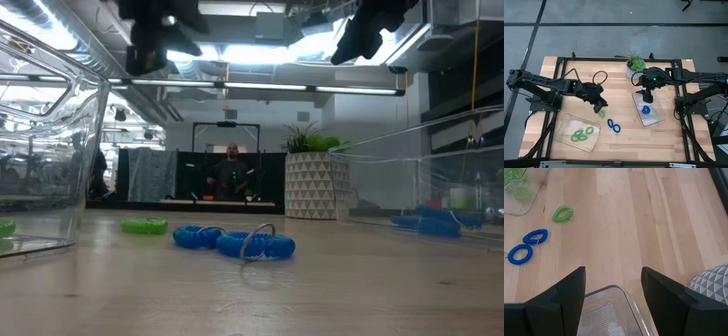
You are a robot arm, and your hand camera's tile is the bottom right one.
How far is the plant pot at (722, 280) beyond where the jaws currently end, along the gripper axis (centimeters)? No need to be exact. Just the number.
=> 11
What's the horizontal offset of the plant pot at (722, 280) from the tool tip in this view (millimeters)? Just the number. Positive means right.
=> 180
